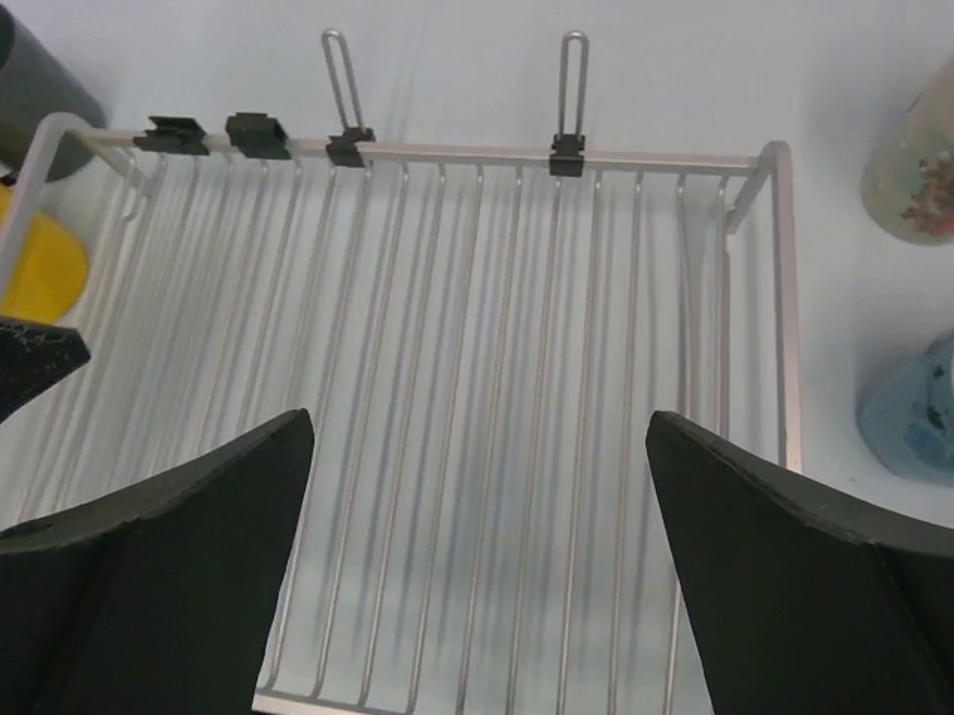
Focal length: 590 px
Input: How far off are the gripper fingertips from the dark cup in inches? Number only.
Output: 16.8
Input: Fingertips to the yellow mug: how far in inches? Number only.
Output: 14.8
